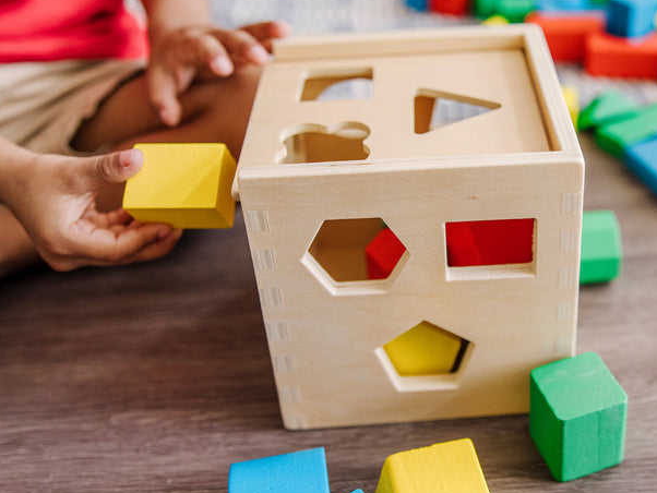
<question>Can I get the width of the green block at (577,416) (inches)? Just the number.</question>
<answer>1.6</answer>
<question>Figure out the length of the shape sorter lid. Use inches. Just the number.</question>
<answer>5.6</answer>
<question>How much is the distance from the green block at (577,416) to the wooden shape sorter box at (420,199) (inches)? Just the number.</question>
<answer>4.4</answer>
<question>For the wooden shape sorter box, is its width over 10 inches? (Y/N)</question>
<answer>N</answer>
